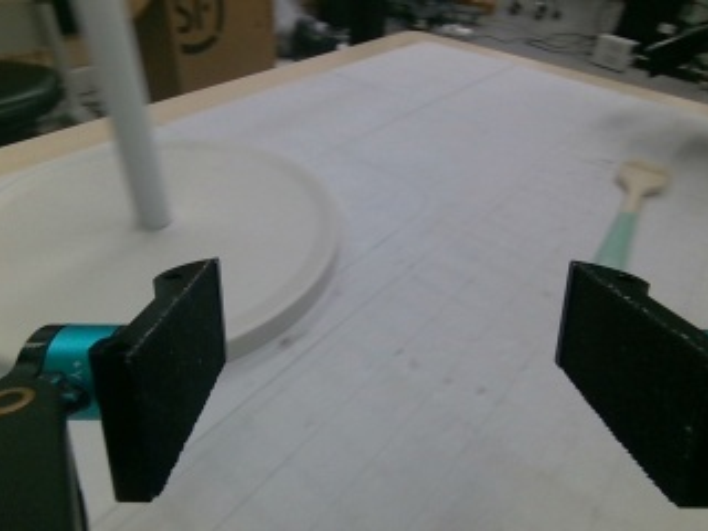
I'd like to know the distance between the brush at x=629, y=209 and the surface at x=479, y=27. around 325.4 cm
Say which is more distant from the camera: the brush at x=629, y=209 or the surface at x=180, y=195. the brush at x=629, y=209
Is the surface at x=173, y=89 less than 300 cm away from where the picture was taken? yes
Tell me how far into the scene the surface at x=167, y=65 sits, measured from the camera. around 153.6 cm
